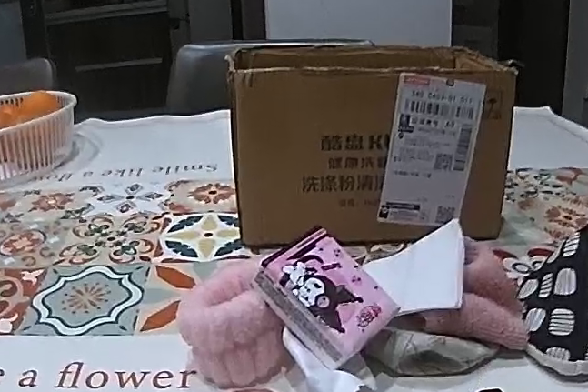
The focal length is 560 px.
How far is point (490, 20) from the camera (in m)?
3.326
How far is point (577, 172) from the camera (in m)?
0.588
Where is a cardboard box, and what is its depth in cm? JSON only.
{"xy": [313, 115], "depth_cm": 41.2}
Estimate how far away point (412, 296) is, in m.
0.325
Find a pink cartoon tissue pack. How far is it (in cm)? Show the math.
Pixel: (313, 283)
Edges: (280, 249), (367, 342)
Apparent span = √((367 − 280)² + (342 − 249)²) = 127 px
Real span ≈ 7.0 cm
Depth = focal length × real span / apparent span = 560 × 7.0 / 127 = 30.9 cm
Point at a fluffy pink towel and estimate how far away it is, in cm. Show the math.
Pixel: (226, 324)
Edges: (187, 343), (272, 311)
Apparent span = √((272 − 187)² + (343 − 311)²) = 91 px
Real span ≈ 5.1 cm
Depth = focal length × real span / apparent span = 560 × 5.1 / 91 = 31.4 cm
